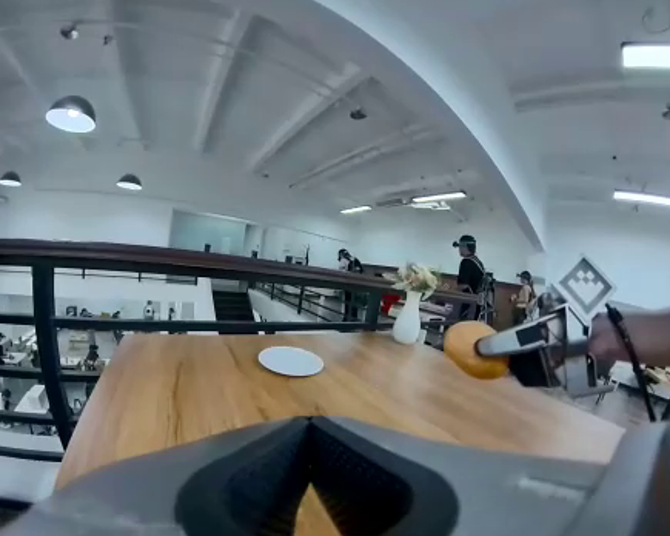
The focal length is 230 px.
Roughly how far is the surface at <184, 293> from the surface at <408, 248> in the actual scene in metres? Answer in JSON. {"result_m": 5.57}
Estimate the distance between the camera and the surface at <452, 127>. Report lengths in metres. Answer in JSON. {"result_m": 1.53}
Please report the distance between the lens and the surface at <465, 190>. Report lengths in metres. Answer in JSON. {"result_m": 4.78}
For this photo, is the surface at <408, 248> or the surface at <427, 177> closer to the camera? Answer in JSON. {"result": "surface at <427, 177>"}
Distance from the surface at <465, 190> to the surface at <452, 127> in metres? Answer in JSON. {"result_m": 3.87}
How far does the surface at <184, 293> lie from the point of view of this shot in metres? Answer in JSON. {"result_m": 4.69}
